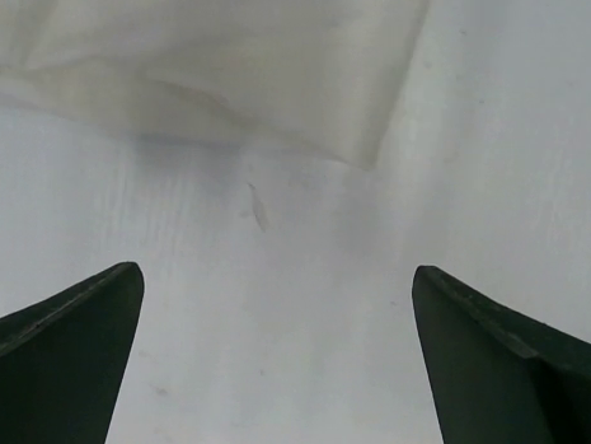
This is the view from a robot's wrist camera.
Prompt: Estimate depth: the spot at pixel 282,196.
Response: roughly 277 mm

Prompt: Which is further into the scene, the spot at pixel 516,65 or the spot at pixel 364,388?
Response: the spot at pixel 364,388

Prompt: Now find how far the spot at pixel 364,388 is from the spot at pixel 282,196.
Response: roughly 146 mm

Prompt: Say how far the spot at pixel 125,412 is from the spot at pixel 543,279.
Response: roughly 281 mm

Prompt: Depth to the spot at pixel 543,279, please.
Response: roughly 324 mm

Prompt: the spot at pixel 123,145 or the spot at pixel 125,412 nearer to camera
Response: the spot at pixel 123,145

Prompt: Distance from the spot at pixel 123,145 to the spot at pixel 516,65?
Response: roughly 216 mm

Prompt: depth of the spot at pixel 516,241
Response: roughly 310 mm

